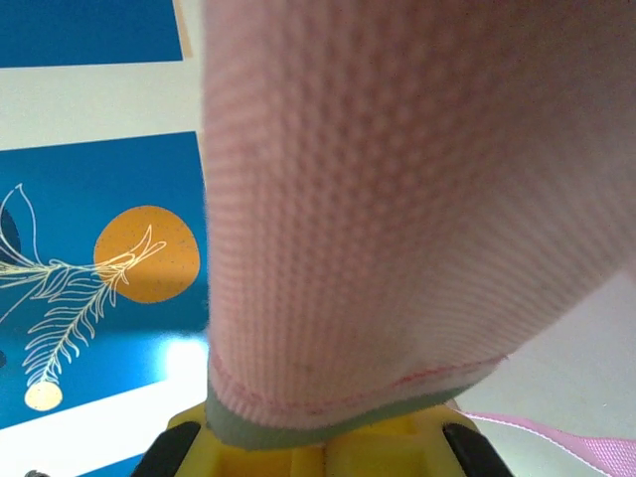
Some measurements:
Q1. Where along the depth axis is the spot at pixel 131,456, counting from the camera? No need to be exact.
A1. 67 cm.

Q2. I'd like to know the distance between the spot at pixel 150,250 and the spot at pixel 35,61. No need to be exact.
A2. 31 cm.

Q3. What is the distance between the camera and the spot at pixel 91,109? No need to be exact.
A3. 57 cm.

Q4. Depth of the spot at pixel 49,239 from the viewer? No need to be exact.
A4. 58 cm.

Q5. Looking at this photo, is the spot at pixel 35,61 farther from the camera than the spot at pixel 198,314? Reply YES or NO.
A5. NO.

Q6. I'd like to know the distance between the spot at pixel 131,456 and the spot at pixel 198,314. No need to be exact.
A6. 27 cm.

